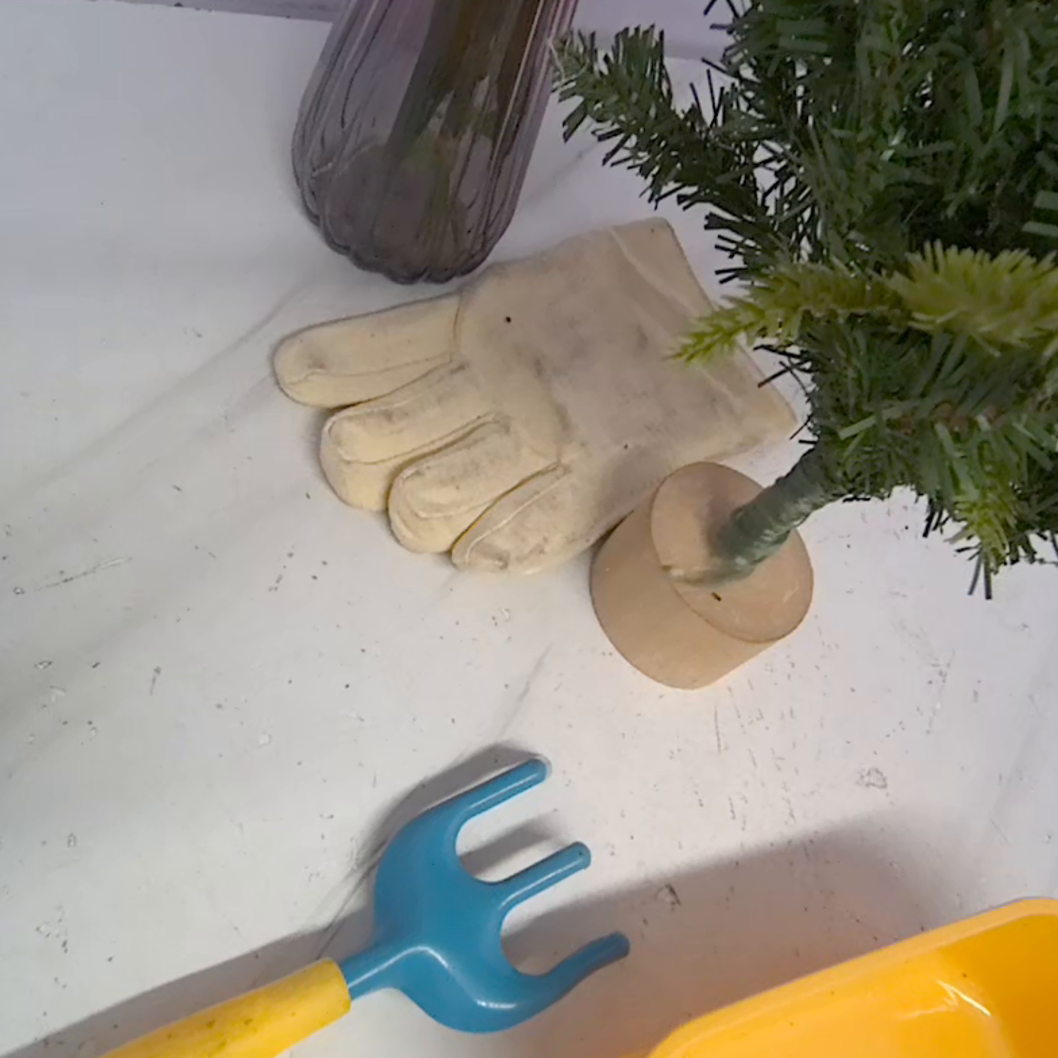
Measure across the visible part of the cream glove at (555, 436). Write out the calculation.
Real span ≈ 12.7 cm
Endpoints: (475, 278), (604, 532)
Apparent span = √((604 - 475)² + (532 - 278)²) = 285 px
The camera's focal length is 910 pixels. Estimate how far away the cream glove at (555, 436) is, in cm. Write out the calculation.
Distance = focal length × real span / apparent span = 910 × 12.7 / 285 = 40.6 cm
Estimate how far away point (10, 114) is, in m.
0.38
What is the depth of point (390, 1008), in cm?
30.2
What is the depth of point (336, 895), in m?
0.31
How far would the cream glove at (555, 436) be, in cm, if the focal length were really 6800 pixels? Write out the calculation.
Distance = focal length × real span / apparent span = 6800 × 12.7 / 285 = 303.0 cm
